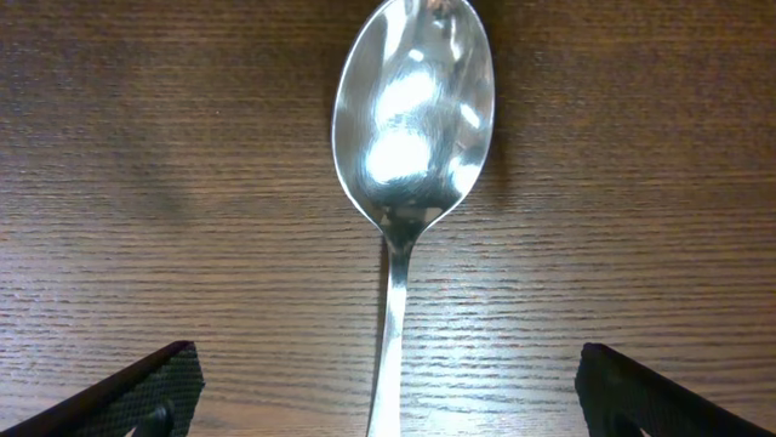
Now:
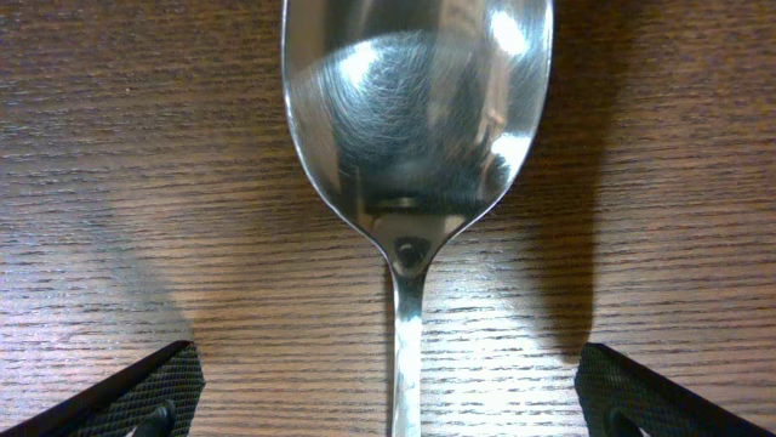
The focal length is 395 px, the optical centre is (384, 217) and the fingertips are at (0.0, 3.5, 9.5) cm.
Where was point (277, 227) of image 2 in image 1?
[308, 213]
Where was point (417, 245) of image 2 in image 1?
[407, 228]
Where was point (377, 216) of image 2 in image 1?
[381, 205]
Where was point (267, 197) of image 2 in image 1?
[304, 190]
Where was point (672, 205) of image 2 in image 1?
[576, 210]
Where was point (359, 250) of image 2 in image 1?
[365, 232]
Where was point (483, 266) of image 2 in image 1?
[450, 248]
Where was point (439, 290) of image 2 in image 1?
[420, 265]
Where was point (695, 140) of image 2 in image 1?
[588, 167]
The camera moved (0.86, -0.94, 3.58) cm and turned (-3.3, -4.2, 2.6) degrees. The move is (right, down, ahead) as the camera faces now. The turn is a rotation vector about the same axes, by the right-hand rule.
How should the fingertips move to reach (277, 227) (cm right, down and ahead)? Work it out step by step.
In image 1: (308, 213)
Lens distortion: small
With the camera's turn undone = (308, 213) rotated by (3.3, 4.2, -2.6) degrees = (337, 193)
Shift in x = 337 - 277 = 60 px
Pixels from centre = 337 - 384 = -47 px
Depth = (focal length × move right - pixels from centre × move ahead) / shift = (395 × 0.86 - (-47) × 3.58) / 60 = (339.7 - (-168.26)) / 60 = 507.96 / 60 = 8.5 cm
Right of the camera = (x - centre x) × depth / focal length = (277 - 384) × 8.5 / 395 = -2.3 cm
Down from the camera = (y - centre y) × depth / focal length = (227 - 217) × 8.5 / 395 = 0.2 cm
Offset = (right, down, depth) - fingertips = (-2.3, 0.2, 8.5) - (0.0, 3.5, 9.5) = (-2.3, -3.3, -1.0) cm
Between the fingers? no
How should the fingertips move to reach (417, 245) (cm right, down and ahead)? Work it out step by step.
In image 1: (407, 228)
Lens distortion: small
With the camera's turn undone = (407, 228) rotated by (3.3, 4.2, -2.6) degrees = (436, 204)
Shift in y = 204 - 245 = -41 px
Pixels from centre = 204 - 217 = -13 px
Depth = (focal length × move down - pixels from centre × move ahead) / shift = (395 × (-0.94) - (-13) × 3.58) / (-41) = (-371.3 - (-46.54)) / (-41) = -324.76 / (-41) = 7.9 cm
Right of the camera = (x - centre x) × depth / focal length = (417 - 384) × 7.9 / 395 = 0.7 cm
Down from the camera = (y - centre y) × depth / focal length = (245 - 217) × 7.9 / 395 = 0.6 cm
Offset = (right, down, depth) - fingertips = (0.7, 0.6, 7.9) - (0.0, 3.5, 9.5) = (0.7, -2.9, -1.6) cm
Between the fingers? no
